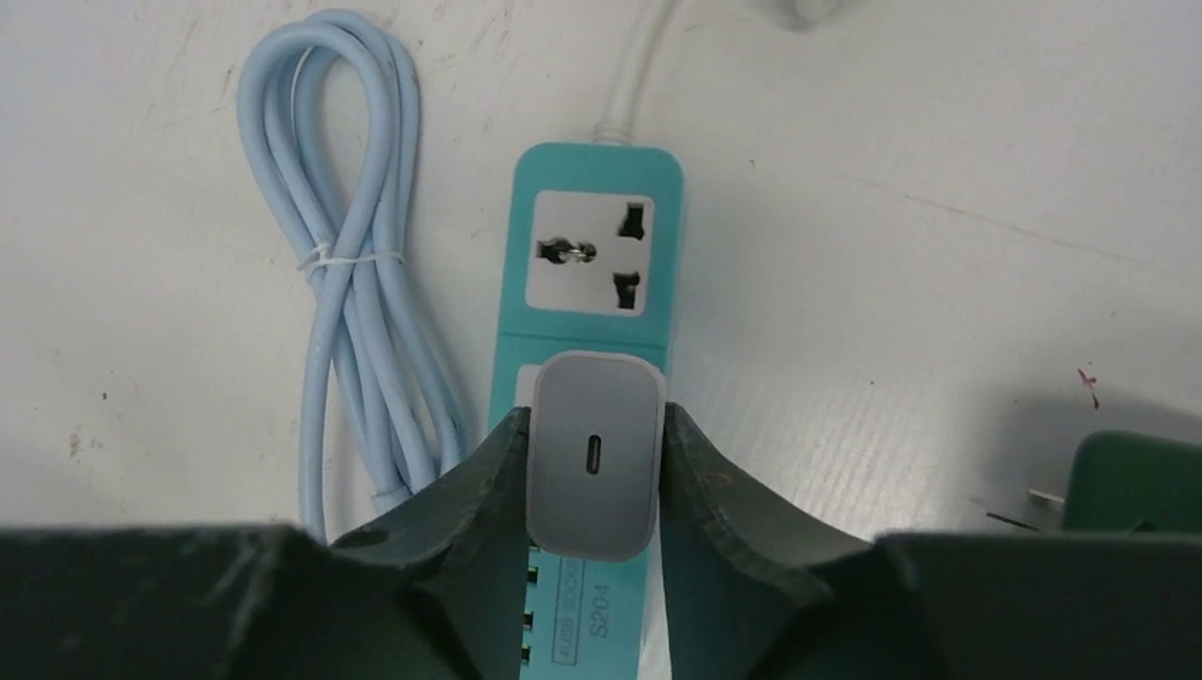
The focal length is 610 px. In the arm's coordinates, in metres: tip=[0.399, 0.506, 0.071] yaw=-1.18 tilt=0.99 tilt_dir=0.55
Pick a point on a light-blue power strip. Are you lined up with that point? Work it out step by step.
Light-blue power strip: pixel (586, 594)
Where the gripper would land, going straight down: (596, 418)
Gap right in the image: about -0.008 m
Gap up in the image: about -0.049 m
Image right, in the arm's axes = (cos(yaw), sin(yaw)) = (cos(-1.18), sin(-1.18)) = (0.381, -0.925)
Image up, in the arm's axes = (-sin(yaw), cos(yaw)) = (0.925, 0.381)
Move = gap right * image right + gap up * image up = -0.008 * (0.381, -0.925) + (-0.049) * (0.925, 0.381) = (-0.048, -0.011) m
Goal = tip + move = (0.399, 0.506) + (-0.048, -0.011) = (0.351, 0.495) m
Length of the move = sqrt((-0.048)^2 + (-0.011)^2) = 0.049 m
Lined up (within 0.02 m)? 0.049 >= 0.02, so no
